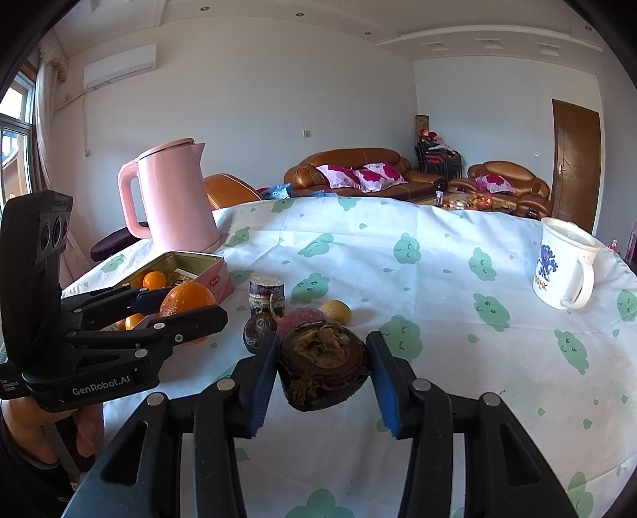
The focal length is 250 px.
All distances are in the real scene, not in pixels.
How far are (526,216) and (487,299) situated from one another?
2.974 metres

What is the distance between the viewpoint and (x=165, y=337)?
0.362ft

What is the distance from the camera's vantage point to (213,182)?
1348 mm

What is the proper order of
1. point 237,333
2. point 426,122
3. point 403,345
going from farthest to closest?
point 426,122 → point 237,333 → point 403,345

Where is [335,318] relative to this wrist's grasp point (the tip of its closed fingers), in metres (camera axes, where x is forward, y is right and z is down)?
(0.100, 0.012, 0.006)

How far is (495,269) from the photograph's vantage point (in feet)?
0.967

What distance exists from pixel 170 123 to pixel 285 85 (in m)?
1.391

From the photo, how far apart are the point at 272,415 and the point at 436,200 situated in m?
1.939

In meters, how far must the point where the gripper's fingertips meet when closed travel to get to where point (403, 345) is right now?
0.107

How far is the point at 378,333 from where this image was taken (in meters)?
0.111

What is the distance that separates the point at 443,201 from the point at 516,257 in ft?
5.749

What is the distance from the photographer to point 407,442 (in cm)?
12.5

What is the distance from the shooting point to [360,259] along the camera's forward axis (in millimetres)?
351

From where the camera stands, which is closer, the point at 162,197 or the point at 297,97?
the point at 162,197

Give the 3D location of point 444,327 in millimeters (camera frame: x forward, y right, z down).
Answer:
(214, 121, 52)

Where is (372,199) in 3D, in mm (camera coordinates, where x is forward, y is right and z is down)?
(416, 92, -134)

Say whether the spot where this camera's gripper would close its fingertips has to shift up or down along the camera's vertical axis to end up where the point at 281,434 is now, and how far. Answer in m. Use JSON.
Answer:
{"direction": "down", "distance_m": 0.073}

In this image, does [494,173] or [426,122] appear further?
[426,122]

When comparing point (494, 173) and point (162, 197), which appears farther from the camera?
point (494, 173)

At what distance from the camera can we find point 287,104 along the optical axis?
2.360 m

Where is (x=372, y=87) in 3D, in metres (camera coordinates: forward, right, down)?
(2.889, 0.774, -2.863)

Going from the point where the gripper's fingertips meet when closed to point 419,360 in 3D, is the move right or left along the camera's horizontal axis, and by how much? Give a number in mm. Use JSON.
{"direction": "right", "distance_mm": 81}

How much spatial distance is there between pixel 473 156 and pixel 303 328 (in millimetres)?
4437

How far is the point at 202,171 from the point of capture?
2.129 m

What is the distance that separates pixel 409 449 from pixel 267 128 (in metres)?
2.913

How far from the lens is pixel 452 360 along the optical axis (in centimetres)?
17.8

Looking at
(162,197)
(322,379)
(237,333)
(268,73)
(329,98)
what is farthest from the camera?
(329,98)
